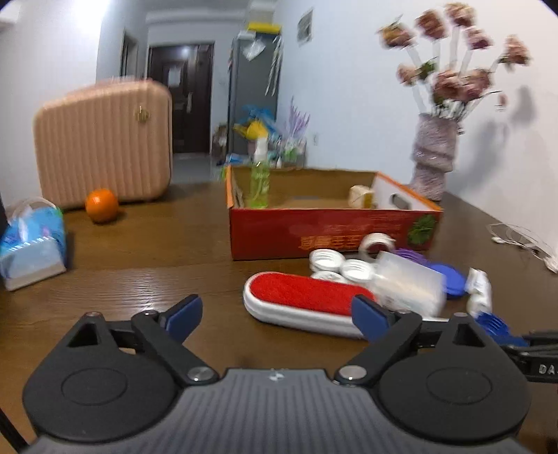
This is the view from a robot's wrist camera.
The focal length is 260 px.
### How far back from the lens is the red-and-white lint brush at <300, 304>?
22.0 centimeters

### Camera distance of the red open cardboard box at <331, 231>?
32.5 centimeters

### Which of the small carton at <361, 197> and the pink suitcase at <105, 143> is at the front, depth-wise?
The pink suitcase

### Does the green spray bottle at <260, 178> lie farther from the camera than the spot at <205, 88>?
Nope

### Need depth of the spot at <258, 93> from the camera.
267.1 centimeters

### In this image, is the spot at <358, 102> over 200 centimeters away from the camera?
Nope

